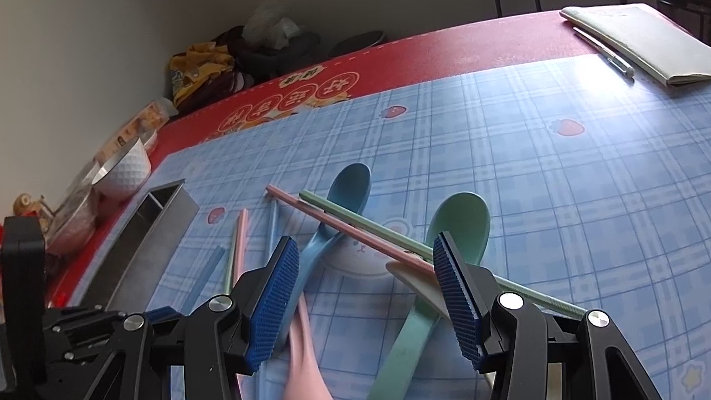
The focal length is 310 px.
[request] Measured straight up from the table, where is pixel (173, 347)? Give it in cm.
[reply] 10.9cm
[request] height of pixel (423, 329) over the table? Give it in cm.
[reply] 1.8cm
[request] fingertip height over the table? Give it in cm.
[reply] 5.6cm
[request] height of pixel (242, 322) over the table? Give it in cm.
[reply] 9.9cm
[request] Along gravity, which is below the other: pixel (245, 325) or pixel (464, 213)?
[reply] pixel (464, 213)
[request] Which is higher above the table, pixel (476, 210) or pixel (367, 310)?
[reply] pixel (476, 210)
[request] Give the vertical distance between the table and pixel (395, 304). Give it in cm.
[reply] 0.0cm
